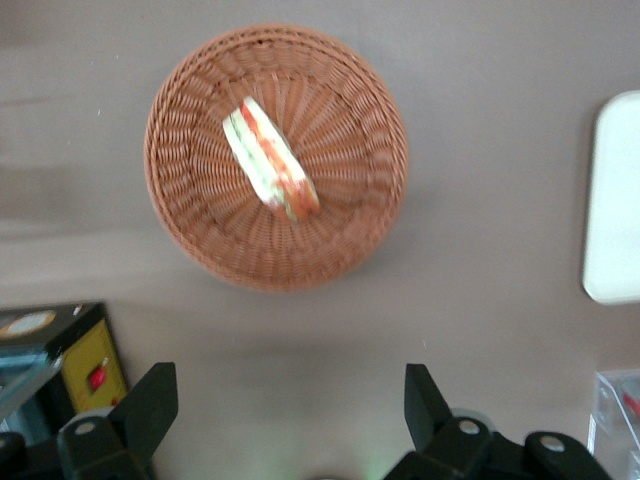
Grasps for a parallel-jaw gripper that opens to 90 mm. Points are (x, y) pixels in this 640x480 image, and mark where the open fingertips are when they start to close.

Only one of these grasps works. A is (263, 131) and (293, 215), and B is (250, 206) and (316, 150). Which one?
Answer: B

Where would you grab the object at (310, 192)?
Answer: [[249, 188], [296, 146]]

